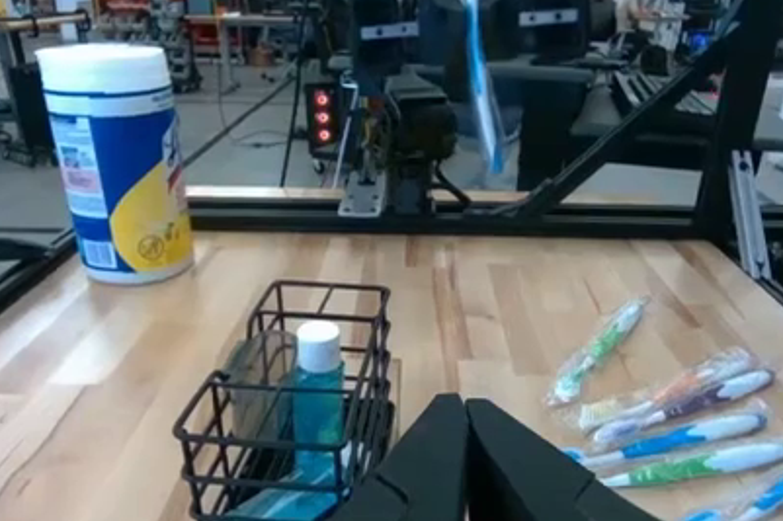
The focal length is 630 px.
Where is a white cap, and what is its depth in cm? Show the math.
Location: (317, 352)
Endpoints: (318, 320), (318, 373)
Apparent size = 373 - 320 = 53 px
Real size: about 3.0 cm
Distance from the camera = focal length * real size / apparent size = 630 * 3.0 / 53 = 35.7 cm
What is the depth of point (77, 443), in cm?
41.5
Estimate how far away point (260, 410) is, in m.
0.333
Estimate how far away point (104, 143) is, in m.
0.569
